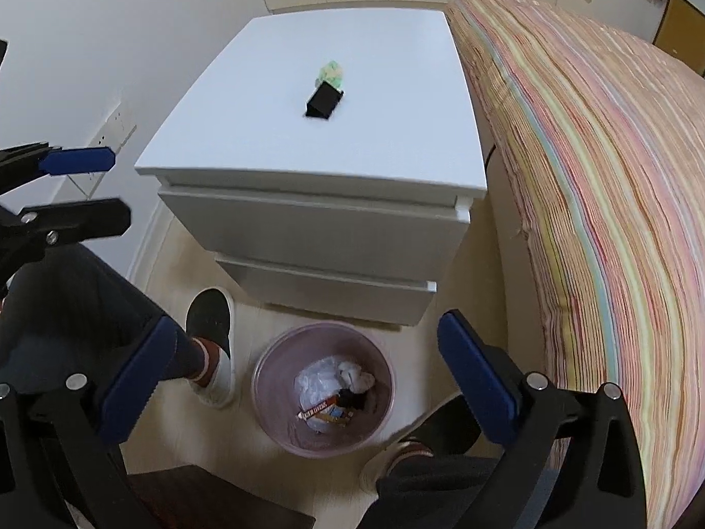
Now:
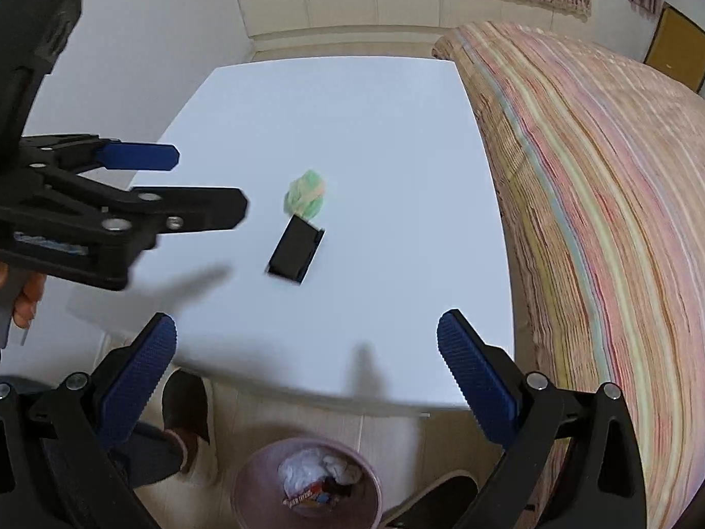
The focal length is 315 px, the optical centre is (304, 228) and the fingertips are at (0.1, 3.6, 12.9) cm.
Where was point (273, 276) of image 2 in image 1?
[308, 117]
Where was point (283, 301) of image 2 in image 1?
[314, 132]
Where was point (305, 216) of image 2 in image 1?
[331, 83]
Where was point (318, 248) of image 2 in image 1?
[340, 101]
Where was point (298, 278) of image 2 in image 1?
[326, 116]
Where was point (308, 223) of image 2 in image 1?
[333, 87]
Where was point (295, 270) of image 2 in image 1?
[324, 110]
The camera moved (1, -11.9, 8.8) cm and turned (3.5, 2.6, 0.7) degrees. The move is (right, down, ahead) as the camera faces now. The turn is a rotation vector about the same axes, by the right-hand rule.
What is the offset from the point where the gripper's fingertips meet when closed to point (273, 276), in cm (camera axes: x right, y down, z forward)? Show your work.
Same point in image 1: (308, 117)
Lens distortion: small
With the camera's turn undone = (308, 117) rotated by (-3.5, -2.6, -0.7) degrees = (293, 138)
Parallax in y = 138 − 276 = -138 px
Pixels from centre = 138 − 228 = -90 px
Depth = (focal length × move down − pixels from centre × move ahead) ÷ parallax = (315 × (-11.9) − (-90) × 8.8) ÷ (-138) = (-3748.5 − (-792)) ÷ (-138) = -2956.5 ÷ (-138) = 21.4 cm
Right of the camera = (x − centre x) × depth ÷ focal length = (273 − 304) × 21.4 ÷ 315 = -2.1 cm
Down from the camera = (y − centre y) × depth ÷ focal length = (276 − 228) × 21.4 ÷ 315 = 3.3 cm
From the fingertips = (right, down, depth) − fingertips = (-2.1, 3.3, 21.4) − (0.1, 3.6, 12.9) = (-2.2, -0.3, 8.5) cm
Between the fingers? no
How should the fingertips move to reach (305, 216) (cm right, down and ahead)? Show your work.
Same point in image 1: (331, 83)
Lens distortion: too large to triangulate
Depth by eye ≈ 22.1 cm
Right of the camera = (x − centre x) × depth ÷ focal length = (305 − 304) × 22.1 ÷ 315 = 0.1 cm
Down from the camera = (y − centre y) × depth ÷ focal length = (216 − 228) × 22.1 ÷ 315 = -0.8 cm
From the fingertips = (right, down, depth) − fingertips = (0.1, -0.8, 22.1) − (0.1, 3.6, 12.9) = (0.0, -4.4, 9.2) cm
Between the fingers? no
